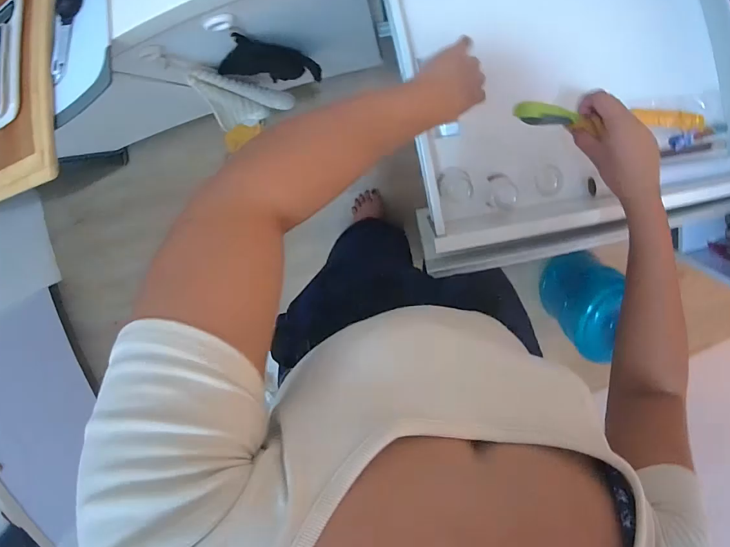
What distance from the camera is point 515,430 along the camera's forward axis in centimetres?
19.3

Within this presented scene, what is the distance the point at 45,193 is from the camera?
115.2cm

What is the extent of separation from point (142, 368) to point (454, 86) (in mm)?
370

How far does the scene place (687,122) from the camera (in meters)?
0.408

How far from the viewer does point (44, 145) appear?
0.350 meters

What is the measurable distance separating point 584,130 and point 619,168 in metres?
0.065

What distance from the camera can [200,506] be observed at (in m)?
0.122

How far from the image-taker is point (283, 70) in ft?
2.136

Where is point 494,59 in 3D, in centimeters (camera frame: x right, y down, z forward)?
(17.4, -28.3, 45.4)

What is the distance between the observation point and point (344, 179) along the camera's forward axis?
0.985ft

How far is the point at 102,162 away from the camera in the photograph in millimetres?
1192

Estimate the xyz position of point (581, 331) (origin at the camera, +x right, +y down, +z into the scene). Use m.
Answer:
(0.581, 0.168, 0.950)

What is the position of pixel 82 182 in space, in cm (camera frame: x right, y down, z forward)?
(-107.2, -31.7, 119.2)

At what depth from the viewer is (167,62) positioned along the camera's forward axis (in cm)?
48.0
